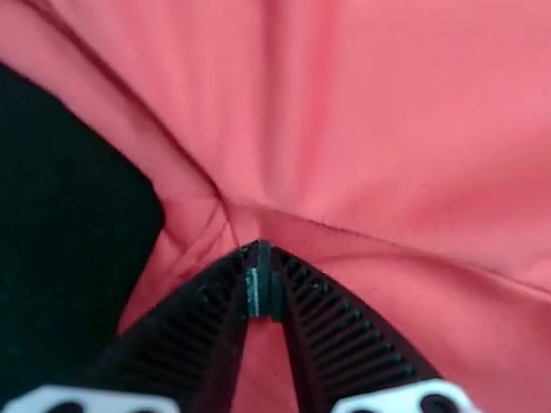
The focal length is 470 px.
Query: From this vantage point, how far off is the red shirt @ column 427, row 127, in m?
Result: 0.134 m
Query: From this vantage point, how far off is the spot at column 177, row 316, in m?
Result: 0.099 m
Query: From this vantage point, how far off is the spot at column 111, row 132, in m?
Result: 0.132 m
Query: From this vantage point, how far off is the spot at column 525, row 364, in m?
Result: 0.148 m
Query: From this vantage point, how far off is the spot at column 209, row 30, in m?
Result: 0.126 m
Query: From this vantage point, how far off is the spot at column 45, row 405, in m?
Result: 0.075 m
